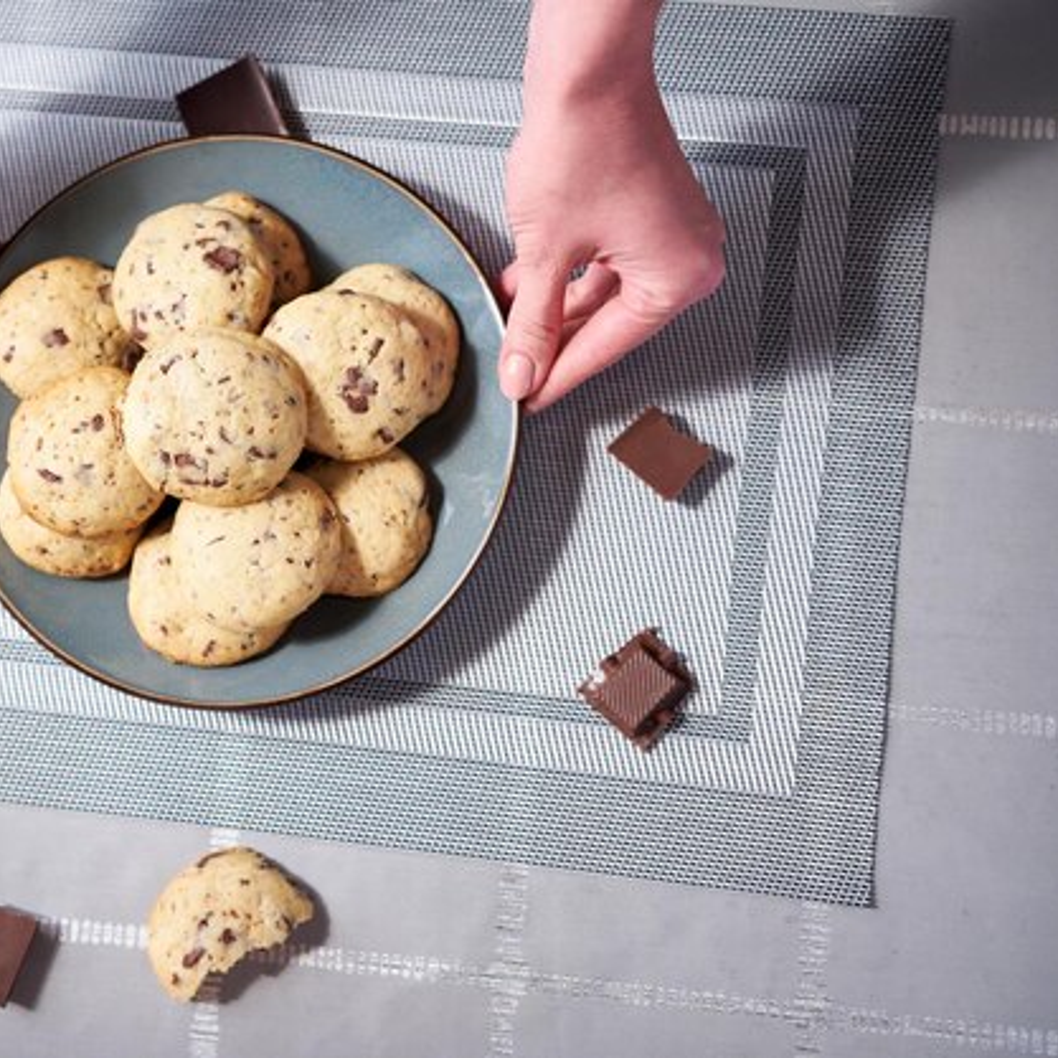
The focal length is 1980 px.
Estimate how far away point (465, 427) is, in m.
0.70
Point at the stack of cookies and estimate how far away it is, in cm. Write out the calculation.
Location: (219, 424)
Edges: (1, 379), (417, 465)
Size in pixels = sqrt((417 - 1)^2 + (465 - 379)^2) = 425 px
Actual size ≈ 14.3 cm
Depth = focal length * actual size / size in pixels = 1980 * 14.3 / 425 = 66.6 cm
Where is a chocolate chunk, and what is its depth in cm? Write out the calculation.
Location: (640, 688)
Edges: (622, 731), (660, 640)
Size in pixels = sqrt((660 - 622)^2 + (731 - 640)^2) = 99 px
Actual size ≈ 3.6 cm
Depth = focal length * actual size / size in pixels = 1980 * 3.6 / 99 = 72.0 cm
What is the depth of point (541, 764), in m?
0.74
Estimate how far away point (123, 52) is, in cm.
77.2
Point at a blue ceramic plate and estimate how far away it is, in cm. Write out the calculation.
Location: (336, 244)
Edges: (133, 691), (351, 158)
Size in pixels = sqrt((351 - 133)^2 + (691 - 158)^2) = 576 px
Actual size ≈ 20.3 cm
Depth = focal length * actual size / size in pixels = 1980 * 20.3 / 576 = 69.8 cm
